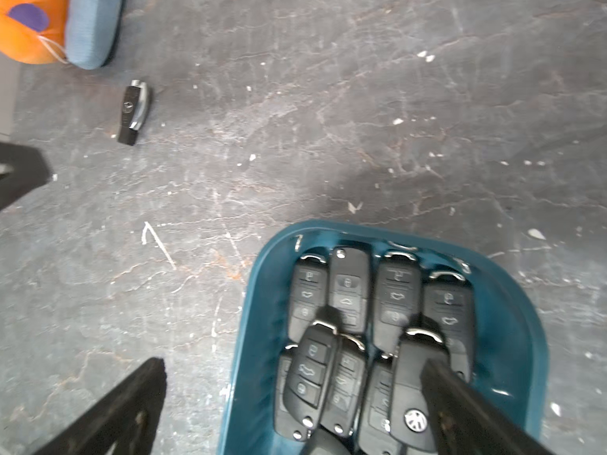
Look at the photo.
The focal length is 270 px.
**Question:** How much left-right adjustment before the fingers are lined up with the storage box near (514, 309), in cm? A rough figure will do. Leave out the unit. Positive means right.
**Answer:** +11

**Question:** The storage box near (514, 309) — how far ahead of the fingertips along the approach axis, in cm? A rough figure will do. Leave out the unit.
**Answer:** 4

